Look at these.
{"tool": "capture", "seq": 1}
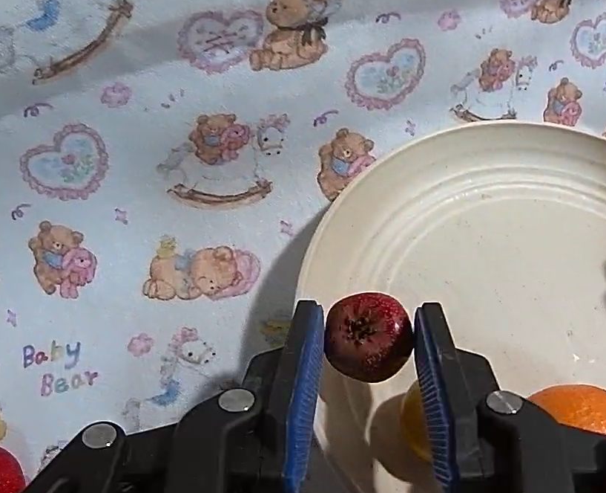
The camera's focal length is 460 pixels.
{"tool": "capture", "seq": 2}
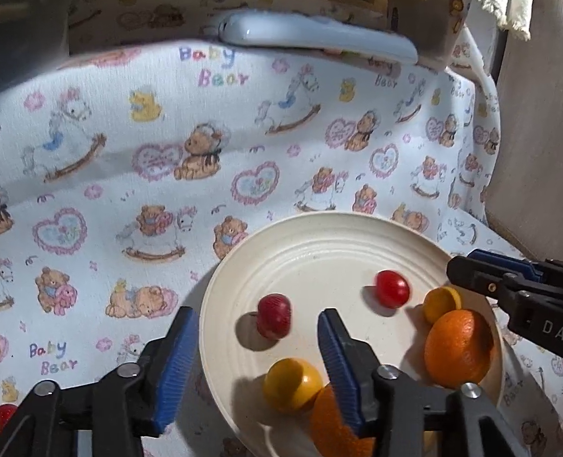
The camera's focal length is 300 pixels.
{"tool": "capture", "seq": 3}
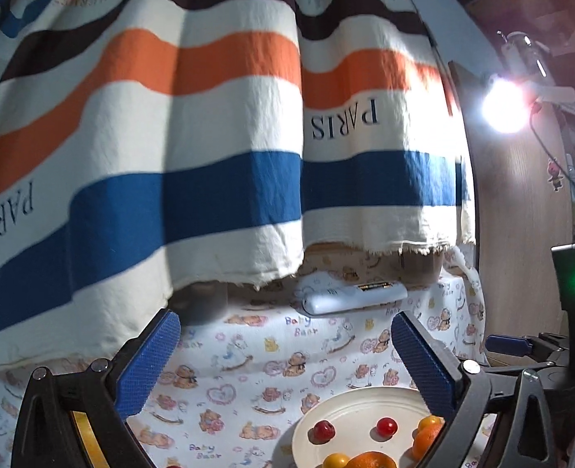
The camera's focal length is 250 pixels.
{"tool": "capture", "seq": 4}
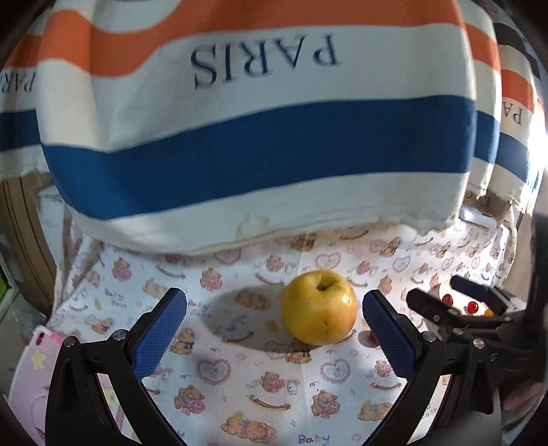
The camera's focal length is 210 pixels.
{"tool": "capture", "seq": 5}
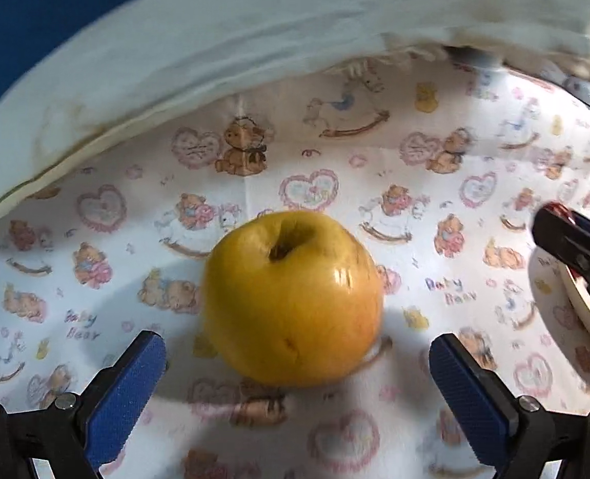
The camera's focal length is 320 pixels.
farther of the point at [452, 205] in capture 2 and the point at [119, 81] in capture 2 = point at [452, 205] in capture 2
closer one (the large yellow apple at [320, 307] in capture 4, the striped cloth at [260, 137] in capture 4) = striped cloth
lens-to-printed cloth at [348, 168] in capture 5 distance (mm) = 184
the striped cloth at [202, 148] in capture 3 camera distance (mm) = 214
